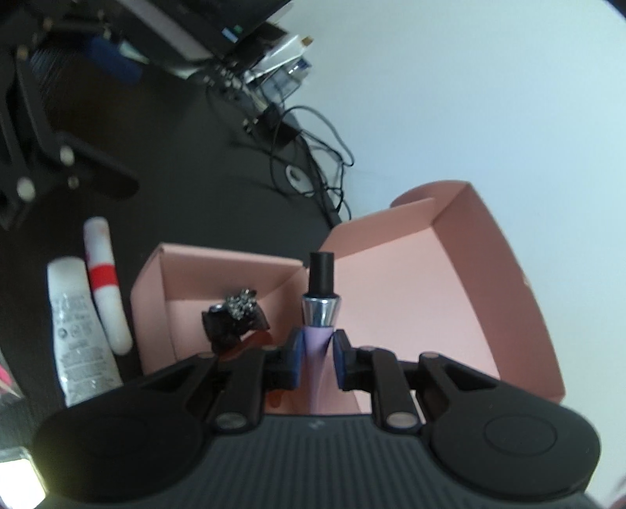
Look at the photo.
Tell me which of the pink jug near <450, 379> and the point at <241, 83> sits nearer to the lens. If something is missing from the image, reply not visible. not visible
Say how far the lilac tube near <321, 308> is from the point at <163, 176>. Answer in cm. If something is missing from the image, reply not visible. 19.4 centimetres.
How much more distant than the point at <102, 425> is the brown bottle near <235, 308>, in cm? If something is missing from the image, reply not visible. not visible
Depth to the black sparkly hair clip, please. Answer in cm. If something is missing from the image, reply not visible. 19.0 centimetres.
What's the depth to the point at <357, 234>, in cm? 19.6 centimetres.
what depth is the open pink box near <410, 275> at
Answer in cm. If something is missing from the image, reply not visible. 21.6 centimetres.
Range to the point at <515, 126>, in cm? 34.7 centimetres.
